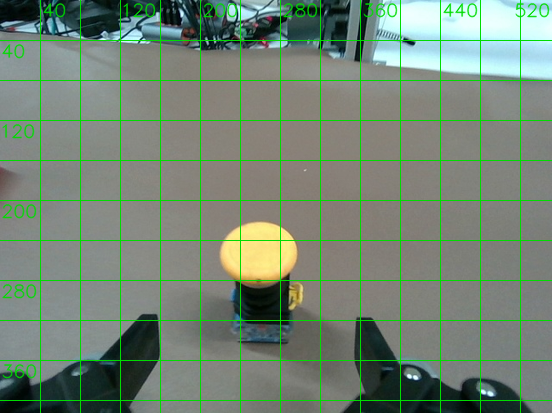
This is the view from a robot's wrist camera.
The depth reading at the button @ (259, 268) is 16cm.
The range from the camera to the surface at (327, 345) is 20cm.
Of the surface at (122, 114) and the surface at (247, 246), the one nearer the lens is the surface at (247, 246).
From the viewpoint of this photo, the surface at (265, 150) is 36cm away.
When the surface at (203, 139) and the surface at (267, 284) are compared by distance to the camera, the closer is the surface at (267, 284).
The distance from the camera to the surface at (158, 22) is 65cm.
